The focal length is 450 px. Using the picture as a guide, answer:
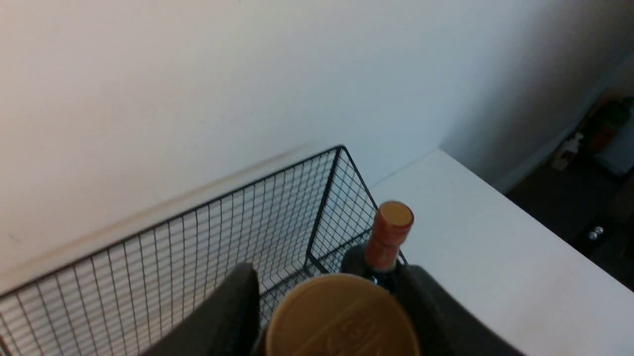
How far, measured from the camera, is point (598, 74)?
158.1cm

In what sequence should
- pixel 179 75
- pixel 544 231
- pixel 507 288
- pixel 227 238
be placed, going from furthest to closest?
pixel 544 231
pixel 507 288
pixel 227 238
pixel 179 75

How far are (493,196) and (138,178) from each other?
74.8 cm

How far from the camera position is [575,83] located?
1435 millimetres

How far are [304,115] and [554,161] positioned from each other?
1.927 meters

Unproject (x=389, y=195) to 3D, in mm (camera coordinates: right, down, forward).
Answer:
(138, 23, 877)

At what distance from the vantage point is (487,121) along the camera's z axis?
1080mm

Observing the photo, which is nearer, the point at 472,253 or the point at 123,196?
the point at 123,196

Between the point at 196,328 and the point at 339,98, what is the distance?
20.60 inches

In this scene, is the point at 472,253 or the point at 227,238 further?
the point at 472,253

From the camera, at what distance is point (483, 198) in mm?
933

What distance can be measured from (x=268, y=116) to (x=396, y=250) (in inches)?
8.40

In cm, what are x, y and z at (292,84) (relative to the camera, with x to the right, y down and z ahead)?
(-3.0, -11.1, 49.8)

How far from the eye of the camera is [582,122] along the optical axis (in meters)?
2.015

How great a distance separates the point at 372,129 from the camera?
0.707 metres

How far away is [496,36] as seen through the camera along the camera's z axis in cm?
80.3

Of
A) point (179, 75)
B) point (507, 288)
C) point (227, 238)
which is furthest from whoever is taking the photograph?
point (507, 288)

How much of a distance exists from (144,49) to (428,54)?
456 millimetres

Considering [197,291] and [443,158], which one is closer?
[197,291]

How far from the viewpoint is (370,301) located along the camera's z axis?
0.093 metres

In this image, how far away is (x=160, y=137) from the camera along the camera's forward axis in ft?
1.350

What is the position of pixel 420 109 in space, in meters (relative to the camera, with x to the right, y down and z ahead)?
(0.178, -0.130, 0.785)

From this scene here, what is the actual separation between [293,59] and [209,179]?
162mm
